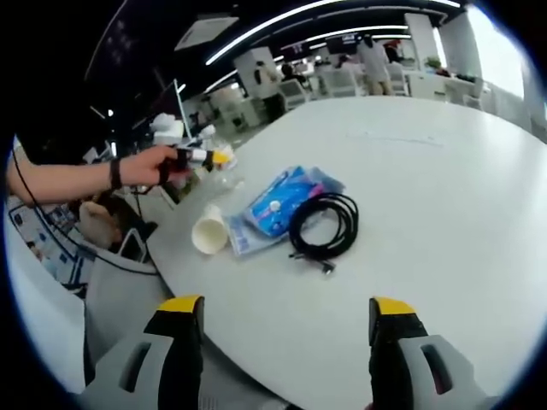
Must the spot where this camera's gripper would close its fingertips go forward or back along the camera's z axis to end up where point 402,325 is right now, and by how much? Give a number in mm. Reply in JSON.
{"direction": "back", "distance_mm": 68}

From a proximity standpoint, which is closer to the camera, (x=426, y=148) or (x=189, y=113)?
(x=426, y=148)

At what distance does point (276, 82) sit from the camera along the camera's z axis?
256.9cm

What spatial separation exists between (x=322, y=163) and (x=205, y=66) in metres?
5.143

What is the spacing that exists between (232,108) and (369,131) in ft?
14.478

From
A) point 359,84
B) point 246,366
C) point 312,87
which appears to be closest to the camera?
point 246,366

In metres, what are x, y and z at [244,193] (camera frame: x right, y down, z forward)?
(-0.090, -0.048, 0.430)

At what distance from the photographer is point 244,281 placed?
25.1 cm

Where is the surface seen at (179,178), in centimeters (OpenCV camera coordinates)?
(-23.0, -7.9, 35.2)

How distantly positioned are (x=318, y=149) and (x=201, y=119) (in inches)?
183.47

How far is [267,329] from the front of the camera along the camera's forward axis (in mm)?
187

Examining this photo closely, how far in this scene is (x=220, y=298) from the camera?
242mm

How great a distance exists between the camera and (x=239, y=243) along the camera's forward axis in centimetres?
28.7

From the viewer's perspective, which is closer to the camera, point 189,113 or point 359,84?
point 359,84

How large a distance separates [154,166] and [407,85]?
131.12 inches

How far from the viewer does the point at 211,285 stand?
10.44 inches

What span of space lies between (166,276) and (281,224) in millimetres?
281

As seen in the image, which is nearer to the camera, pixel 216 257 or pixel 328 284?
pixel 328 284

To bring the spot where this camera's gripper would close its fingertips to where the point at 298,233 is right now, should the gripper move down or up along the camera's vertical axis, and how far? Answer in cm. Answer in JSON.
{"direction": "up", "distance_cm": 2.6}

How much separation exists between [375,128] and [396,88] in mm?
2674

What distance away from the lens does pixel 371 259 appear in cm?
20.6

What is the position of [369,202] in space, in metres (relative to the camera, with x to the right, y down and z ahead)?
(0.144, -0.018, 0.273)

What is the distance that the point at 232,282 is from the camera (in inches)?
10.10

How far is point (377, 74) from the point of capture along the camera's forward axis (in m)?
1.781

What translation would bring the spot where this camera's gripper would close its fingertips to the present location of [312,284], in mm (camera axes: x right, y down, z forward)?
(27, 34, 86)

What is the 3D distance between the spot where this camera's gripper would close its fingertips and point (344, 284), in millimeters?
99

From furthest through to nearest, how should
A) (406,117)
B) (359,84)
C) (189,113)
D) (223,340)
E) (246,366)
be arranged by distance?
(189,113), (359,84), (406,117), (223,340), (246,366)
